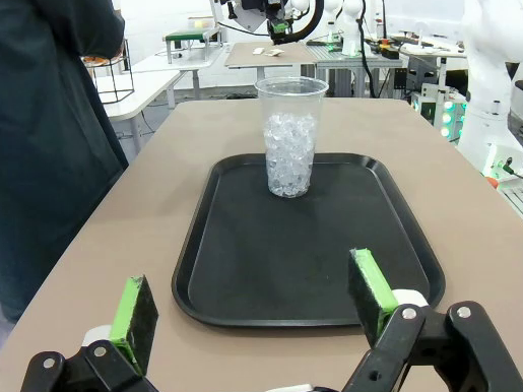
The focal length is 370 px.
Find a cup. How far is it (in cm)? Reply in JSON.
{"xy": [291, 138], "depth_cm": 44.3}
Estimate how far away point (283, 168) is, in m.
0.46
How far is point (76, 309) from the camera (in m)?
0.32
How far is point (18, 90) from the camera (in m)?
0.42
